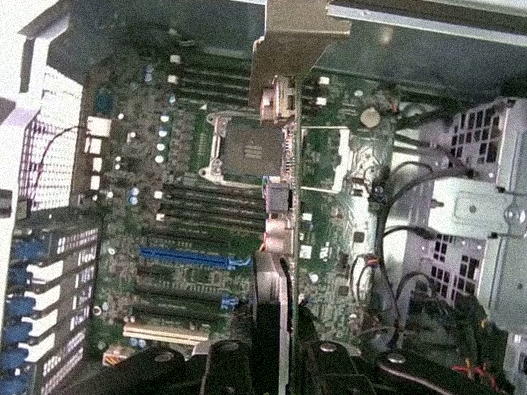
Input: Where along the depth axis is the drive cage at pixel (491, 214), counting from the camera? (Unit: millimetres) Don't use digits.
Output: three hundred twenty-eight millimetres
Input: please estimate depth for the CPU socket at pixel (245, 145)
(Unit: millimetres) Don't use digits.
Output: three hundred ninety-six millimetres
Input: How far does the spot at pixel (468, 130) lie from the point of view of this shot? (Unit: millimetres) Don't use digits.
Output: three hundred eighty-five millimetres
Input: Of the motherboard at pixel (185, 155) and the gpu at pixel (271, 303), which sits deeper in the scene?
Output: the motherboard
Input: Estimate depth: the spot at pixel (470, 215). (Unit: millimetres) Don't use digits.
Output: three hundred twenty-eight millimetres
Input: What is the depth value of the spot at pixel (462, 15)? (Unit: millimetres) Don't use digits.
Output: two hundred fifty-four millimetres
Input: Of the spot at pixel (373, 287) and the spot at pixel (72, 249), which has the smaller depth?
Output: the spot at pixel (72, 249)
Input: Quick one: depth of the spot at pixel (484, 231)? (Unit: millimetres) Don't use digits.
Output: three hundred twenty-nine millimetres
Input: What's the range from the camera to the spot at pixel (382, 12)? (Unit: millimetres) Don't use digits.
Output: two hundred fifty millimetres
